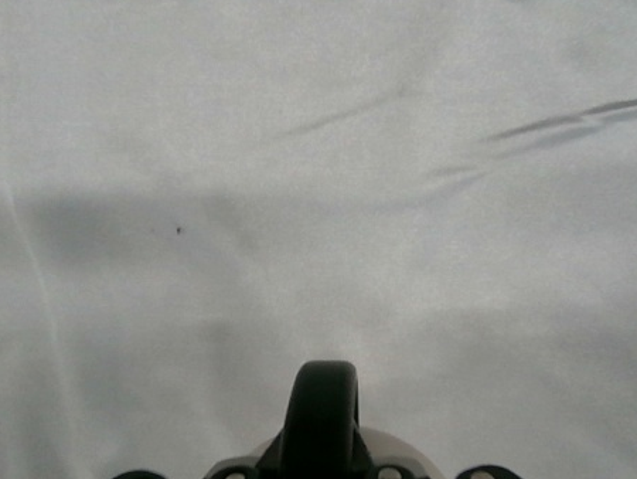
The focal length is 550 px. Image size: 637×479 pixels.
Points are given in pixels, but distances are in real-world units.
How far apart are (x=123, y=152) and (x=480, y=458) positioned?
0.680 ft

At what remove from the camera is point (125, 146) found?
23.9 cm

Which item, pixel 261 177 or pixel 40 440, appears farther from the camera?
pixel 40 440

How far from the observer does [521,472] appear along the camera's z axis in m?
0.24

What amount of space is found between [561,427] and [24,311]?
24.5 centimetres

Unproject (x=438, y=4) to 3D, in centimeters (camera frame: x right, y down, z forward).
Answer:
(4.9, -9.5, 21.8)

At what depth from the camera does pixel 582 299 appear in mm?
228

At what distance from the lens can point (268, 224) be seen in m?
0.24

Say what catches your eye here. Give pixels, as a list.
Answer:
- white mug [409,452]

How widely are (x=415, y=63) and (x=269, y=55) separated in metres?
0.06

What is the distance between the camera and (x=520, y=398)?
0.779 feet

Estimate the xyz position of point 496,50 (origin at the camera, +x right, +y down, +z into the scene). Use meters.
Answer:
(0.073, -0.077, 0.218)

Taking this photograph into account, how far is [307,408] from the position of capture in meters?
0.13

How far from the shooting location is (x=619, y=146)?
0.22 meters

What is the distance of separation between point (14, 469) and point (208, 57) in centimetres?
20.9

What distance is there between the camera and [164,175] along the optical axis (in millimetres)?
239

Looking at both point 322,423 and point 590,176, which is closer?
point 322,423

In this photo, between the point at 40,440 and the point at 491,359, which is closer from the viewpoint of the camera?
the point at 491,359
